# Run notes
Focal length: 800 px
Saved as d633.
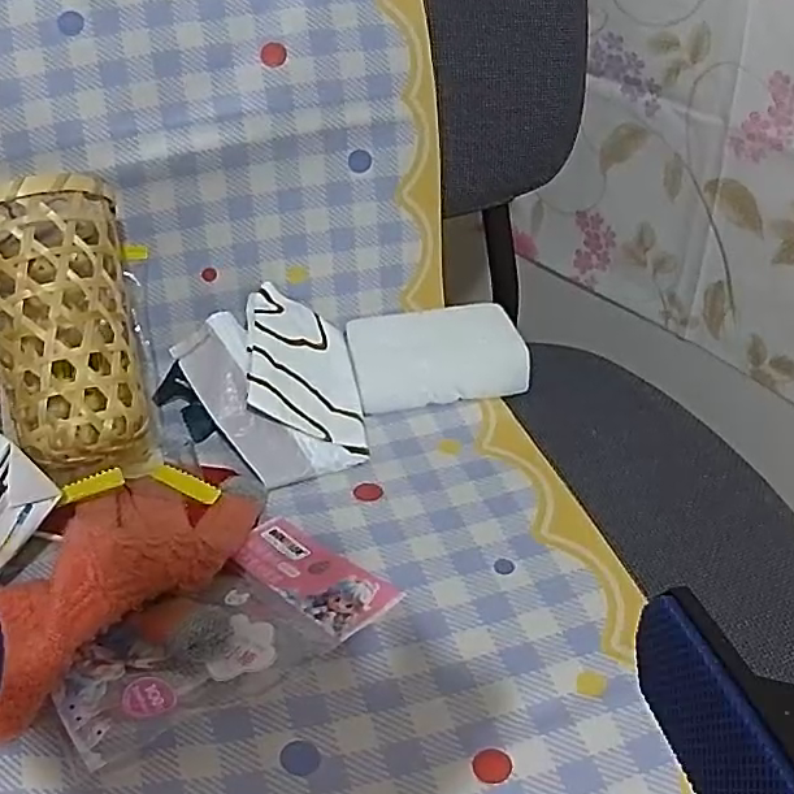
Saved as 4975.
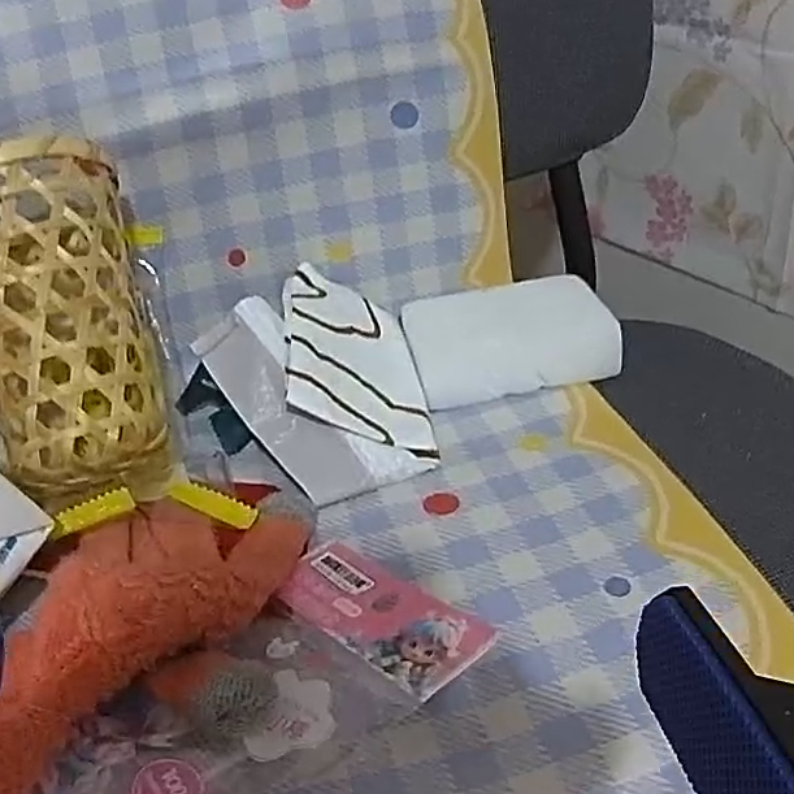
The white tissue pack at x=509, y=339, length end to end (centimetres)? 10.3
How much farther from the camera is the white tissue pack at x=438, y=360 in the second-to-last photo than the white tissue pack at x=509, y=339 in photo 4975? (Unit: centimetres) 8.0
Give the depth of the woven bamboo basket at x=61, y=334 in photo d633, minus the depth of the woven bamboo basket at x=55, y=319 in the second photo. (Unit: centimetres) 7.0
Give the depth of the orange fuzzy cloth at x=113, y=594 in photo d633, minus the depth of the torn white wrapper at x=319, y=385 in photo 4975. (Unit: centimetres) -5.9
